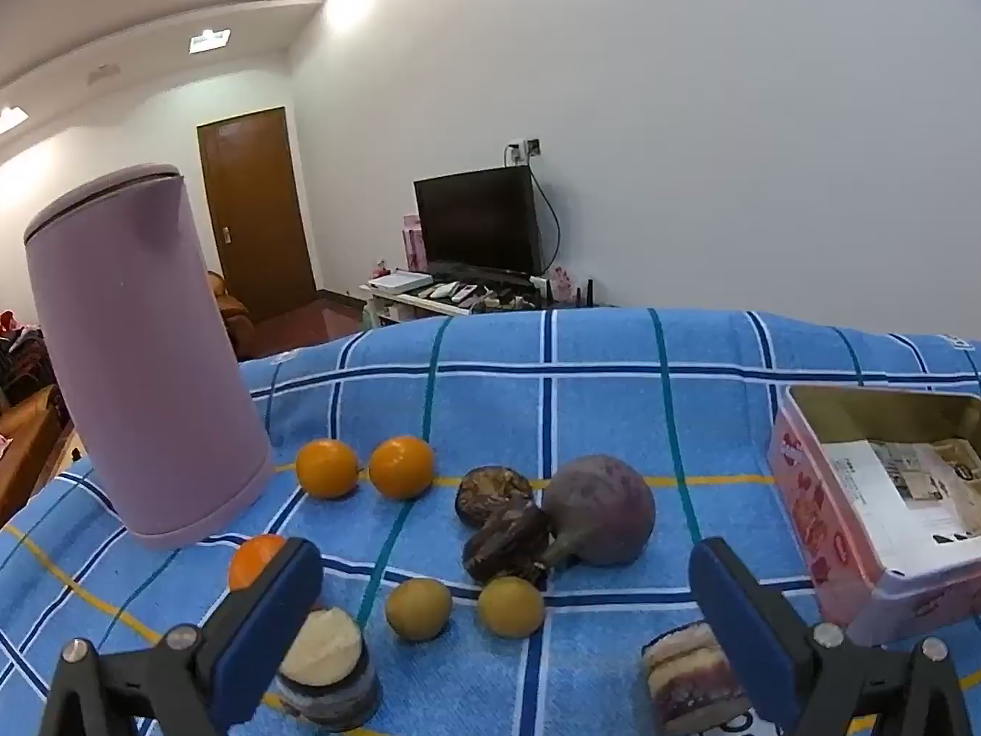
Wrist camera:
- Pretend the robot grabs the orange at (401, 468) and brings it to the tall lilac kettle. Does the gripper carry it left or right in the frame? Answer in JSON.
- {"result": "left"}
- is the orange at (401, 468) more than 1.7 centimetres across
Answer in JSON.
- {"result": true}
